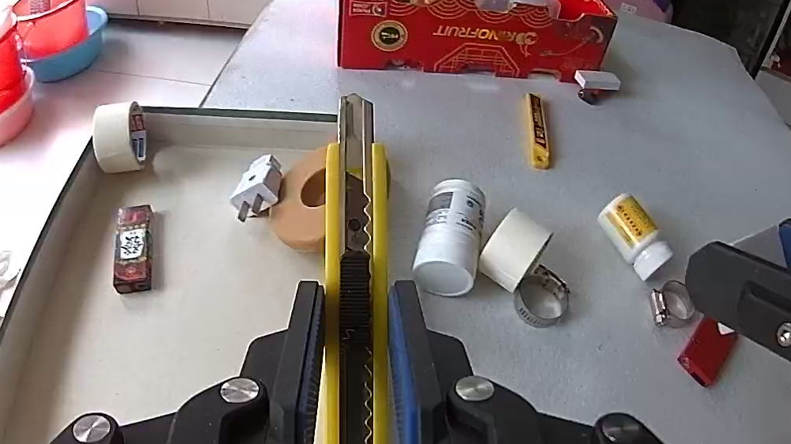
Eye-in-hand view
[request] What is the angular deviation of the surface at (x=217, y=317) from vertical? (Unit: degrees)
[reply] 88°
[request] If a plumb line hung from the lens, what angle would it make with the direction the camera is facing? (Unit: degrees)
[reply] 40°
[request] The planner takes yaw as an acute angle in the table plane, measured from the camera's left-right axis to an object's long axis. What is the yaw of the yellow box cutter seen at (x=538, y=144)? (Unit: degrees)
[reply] 83°
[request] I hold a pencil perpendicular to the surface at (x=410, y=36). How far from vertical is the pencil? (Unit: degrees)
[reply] 88°
